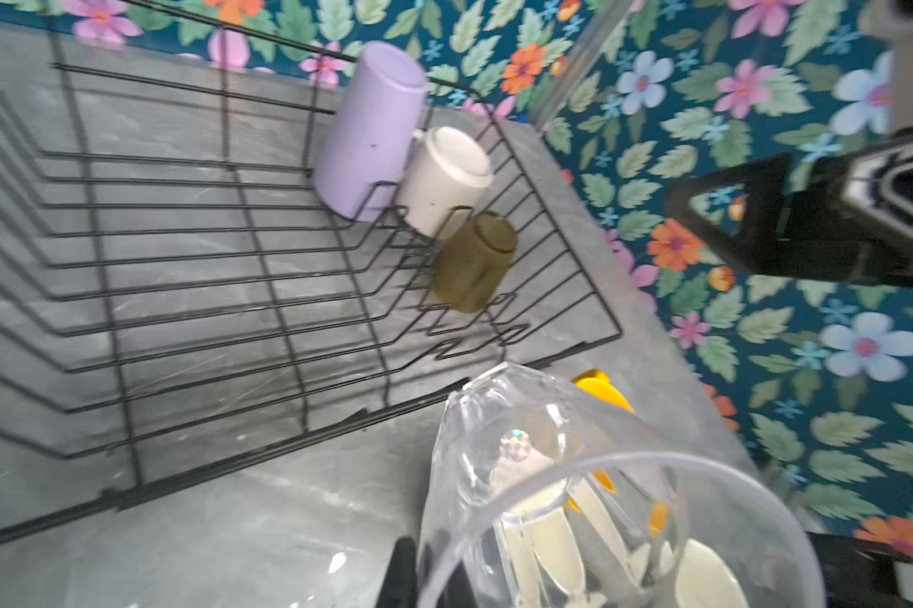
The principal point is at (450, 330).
Operator: Using a camera-centered coordinate system with x right, y down, z forward, where is the lavender tumbler, in cm?
Robot: (-5.8, -15.7, 34.8)
Operator: Measured from the camera, what are the coordinates of the white cup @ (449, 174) along x right, y down, z forward? Please use cm.
Robot: (2.0, -15.4, 38.6)
